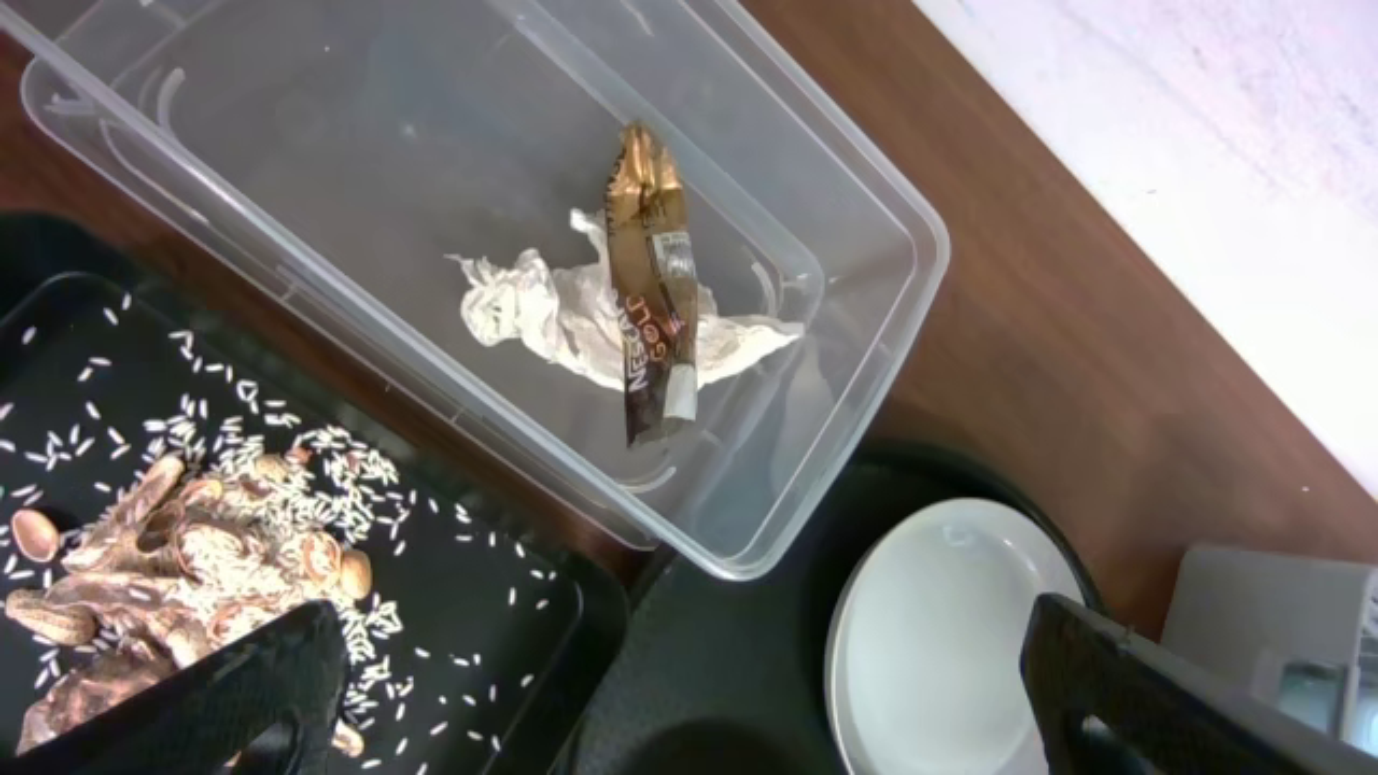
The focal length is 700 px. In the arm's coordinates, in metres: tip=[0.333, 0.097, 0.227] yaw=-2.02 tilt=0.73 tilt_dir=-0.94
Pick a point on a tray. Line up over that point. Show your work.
Tray: at (509, 606)
Where the gripper would land: (481, 548)
Gap right in the image ≈ 0.013 m
Gap up in the image ≈ -0.026 m
Image right, in the arm's axes = (cos(yaw), sin(yaw)) = (cos(-2.02), sin(-2.02)) = (-0.434, -0.901)
Image up, in the arm's axes = (-sin(yaw), cos(yaw)) = (0.901, -0.434)
Move = gap right * image right + gap up * image up = 0.013 * (-0.434, -0.901) + (-0.026) * (0.901, -0.434) = (-0.029, 0.000) m
Goal = tip + move = (0.333, 0.097) + (-0.029, 0.000) = (0.304, 0.097) m
Length of the move = sqrt((-0.029)^2 + 0.000^2) = 0.029 m
Lined up already (within 0.02 m)? 0.029 >= 0.02, so no
